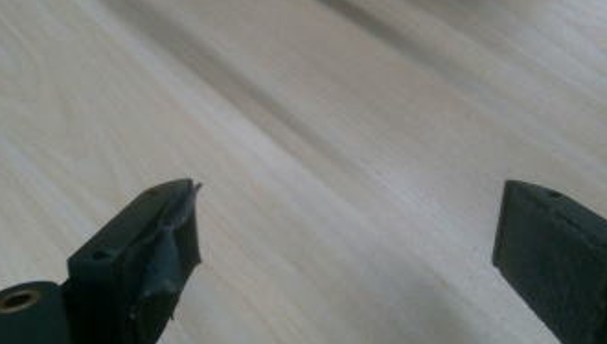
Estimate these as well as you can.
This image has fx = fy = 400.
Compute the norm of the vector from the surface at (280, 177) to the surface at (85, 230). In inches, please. Straight line: 3.2 inches.
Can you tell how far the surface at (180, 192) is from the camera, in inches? I'd say 3.5 inches.
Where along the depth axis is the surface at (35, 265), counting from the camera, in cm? Roughly 15.8 centimetres from the viewpoint.
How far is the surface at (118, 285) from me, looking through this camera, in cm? Depth: 6.3 centimetres.
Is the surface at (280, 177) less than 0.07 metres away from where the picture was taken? Nope.
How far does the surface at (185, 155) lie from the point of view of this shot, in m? Its depth is about 0.170 metres.
